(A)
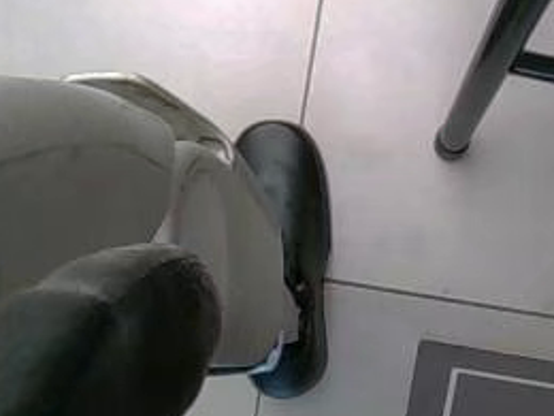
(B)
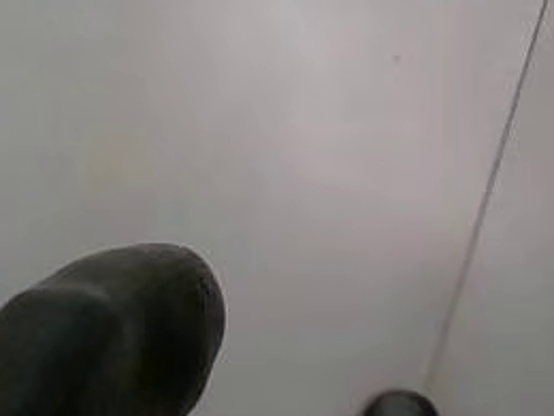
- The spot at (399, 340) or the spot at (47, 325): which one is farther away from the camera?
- the spot at (399, 340)
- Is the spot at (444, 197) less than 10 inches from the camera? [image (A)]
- no
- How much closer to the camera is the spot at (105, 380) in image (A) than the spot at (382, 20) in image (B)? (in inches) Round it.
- 23 inches
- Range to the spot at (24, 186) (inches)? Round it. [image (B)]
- around 28 inches
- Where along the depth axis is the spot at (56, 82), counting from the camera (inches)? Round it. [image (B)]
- around 28 inches
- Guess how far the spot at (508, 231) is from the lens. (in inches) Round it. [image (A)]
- around 24 inches
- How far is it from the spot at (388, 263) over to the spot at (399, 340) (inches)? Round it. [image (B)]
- around 2 inches
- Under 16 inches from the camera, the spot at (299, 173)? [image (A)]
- no
